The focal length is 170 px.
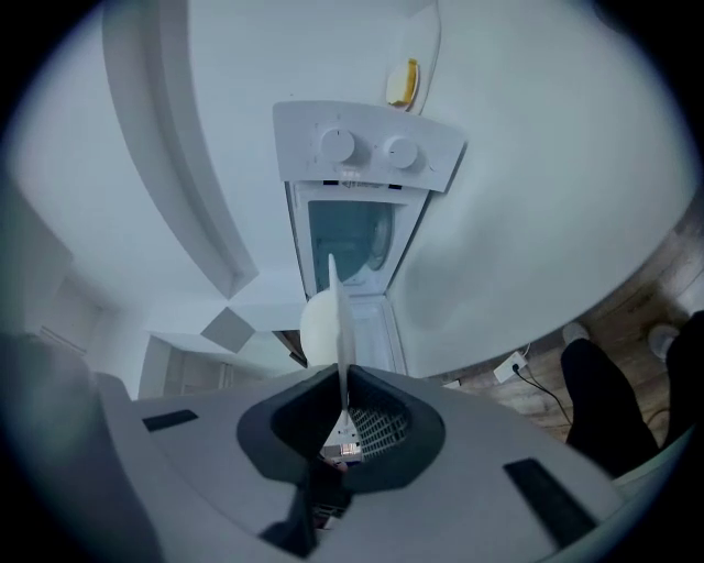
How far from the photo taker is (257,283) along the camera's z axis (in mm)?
819

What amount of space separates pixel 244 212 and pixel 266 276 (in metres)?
0.382

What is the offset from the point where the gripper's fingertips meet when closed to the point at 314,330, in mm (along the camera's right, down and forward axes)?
(-25, -12, 28)

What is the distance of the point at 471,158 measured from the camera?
0.172m

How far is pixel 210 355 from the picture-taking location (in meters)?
1.839

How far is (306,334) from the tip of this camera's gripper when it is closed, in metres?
0.046

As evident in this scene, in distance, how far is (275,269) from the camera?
0.840m

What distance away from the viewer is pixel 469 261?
21.5cm

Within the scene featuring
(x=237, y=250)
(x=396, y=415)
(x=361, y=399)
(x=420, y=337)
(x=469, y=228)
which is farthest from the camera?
(x=237, y=250)

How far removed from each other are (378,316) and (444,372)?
0.791ft

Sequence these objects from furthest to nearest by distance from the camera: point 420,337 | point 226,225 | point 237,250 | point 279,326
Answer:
1. point 279,326
2. point 237,250
3. point 226,225
4. point 420,337

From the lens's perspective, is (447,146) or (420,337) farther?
(420,337)

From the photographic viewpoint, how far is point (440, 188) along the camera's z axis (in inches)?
8.52

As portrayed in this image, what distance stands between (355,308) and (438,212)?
1.083 ft

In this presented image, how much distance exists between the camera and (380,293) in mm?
508

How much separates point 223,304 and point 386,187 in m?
0.917

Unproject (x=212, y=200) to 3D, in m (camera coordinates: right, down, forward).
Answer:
(-0.519, -0.301, 0.474)

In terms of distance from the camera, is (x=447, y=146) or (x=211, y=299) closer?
(x=447, y=146)

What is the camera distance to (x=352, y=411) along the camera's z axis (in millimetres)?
95

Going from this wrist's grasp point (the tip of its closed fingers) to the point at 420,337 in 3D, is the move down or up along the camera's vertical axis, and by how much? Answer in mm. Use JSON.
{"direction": "down", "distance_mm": 74}

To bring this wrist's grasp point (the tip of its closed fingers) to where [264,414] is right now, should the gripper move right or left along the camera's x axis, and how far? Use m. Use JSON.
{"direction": "left", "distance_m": 0.026}

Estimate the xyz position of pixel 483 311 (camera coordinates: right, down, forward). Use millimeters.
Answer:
(182, 42, 195)

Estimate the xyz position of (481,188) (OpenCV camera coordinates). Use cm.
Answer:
(17.1, -12.4, 17.2)

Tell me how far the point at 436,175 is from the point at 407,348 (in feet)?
1.287

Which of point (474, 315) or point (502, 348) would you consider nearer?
point (502, 348)

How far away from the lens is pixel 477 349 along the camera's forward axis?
203mm

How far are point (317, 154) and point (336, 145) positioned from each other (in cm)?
2.4
